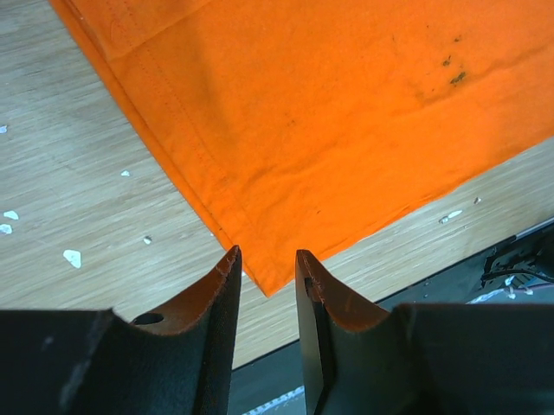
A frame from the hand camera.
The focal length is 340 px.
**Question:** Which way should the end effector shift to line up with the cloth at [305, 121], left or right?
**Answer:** Right, judging by the image.

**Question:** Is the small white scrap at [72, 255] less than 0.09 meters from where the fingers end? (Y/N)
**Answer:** N.

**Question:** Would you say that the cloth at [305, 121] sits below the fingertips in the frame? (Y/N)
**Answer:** N.

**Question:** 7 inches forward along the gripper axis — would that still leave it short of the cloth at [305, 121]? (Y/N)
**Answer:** N.

